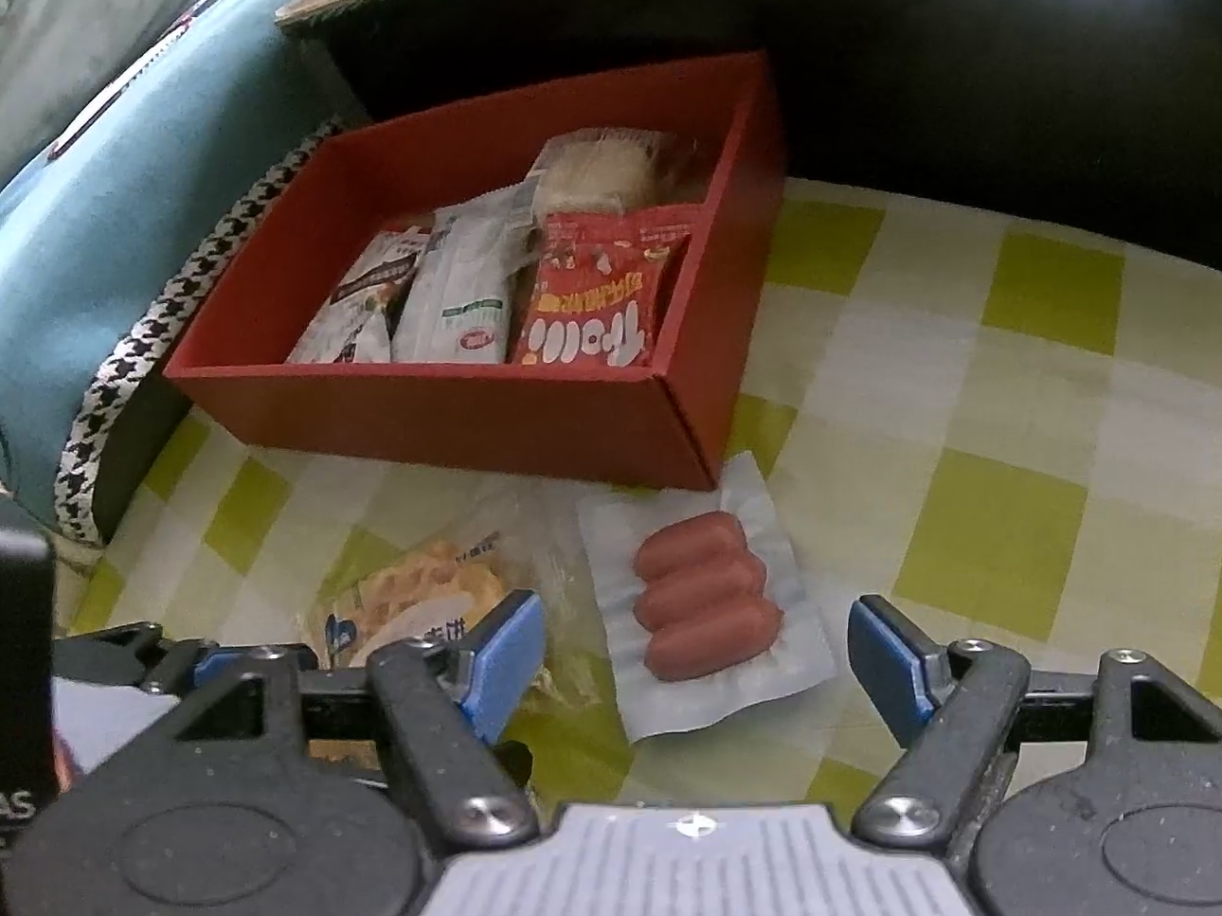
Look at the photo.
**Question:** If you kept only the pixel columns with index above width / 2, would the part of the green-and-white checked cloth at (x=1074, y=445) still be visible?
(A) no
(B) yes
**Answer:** (B) yes

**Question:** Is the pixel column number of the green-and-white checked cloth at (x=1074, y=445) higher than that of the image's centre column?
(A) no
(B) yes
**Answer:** (B) yes

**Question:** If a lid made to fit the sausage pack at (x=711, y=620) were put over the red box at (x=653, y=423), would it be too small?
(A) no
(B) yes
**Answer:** (B) yes

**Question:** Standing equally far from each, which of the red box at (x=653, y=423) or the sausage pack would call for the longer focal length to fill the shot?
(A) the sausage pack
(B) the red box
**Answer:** (A) the sausage pack

